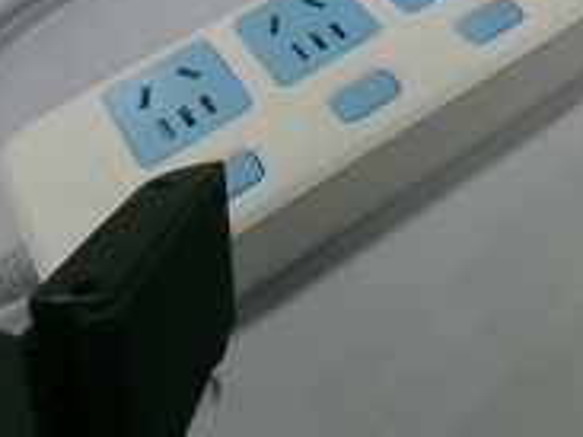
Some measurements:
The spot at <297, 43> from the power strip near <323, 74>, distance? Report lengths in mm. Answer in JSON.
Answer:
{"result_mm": 16}
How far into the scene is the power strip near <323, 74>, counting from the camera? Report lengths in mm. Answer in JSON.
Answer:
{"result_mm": 188}
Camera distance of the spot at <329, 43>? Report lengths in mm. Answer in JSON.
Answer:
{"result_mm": 194}
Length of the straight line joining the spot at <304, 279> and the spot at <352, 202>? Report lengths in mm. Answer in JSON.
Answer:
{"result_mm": 25}
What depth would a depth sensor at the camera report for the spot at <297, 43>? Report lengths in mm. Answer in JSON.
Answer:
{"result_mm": 197}
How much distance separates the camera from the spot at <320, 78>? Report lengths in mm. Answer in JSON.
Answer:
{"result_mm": 188}
